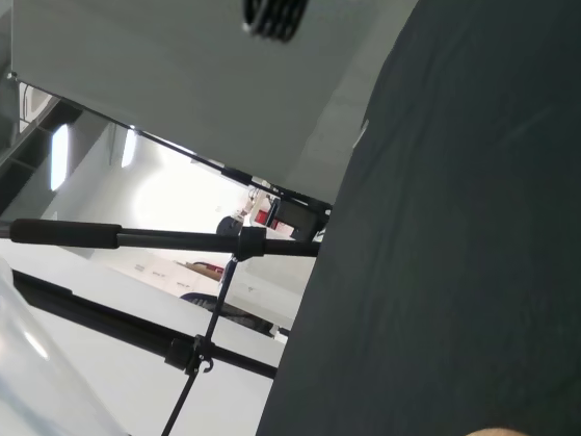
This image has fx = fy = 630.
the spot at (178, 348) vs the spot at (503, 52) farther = The spot at (178, 348).
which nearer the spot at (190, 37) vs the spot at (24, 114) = The spot at (190, 37).
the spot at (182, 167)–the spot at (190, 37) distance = 4.40 m.
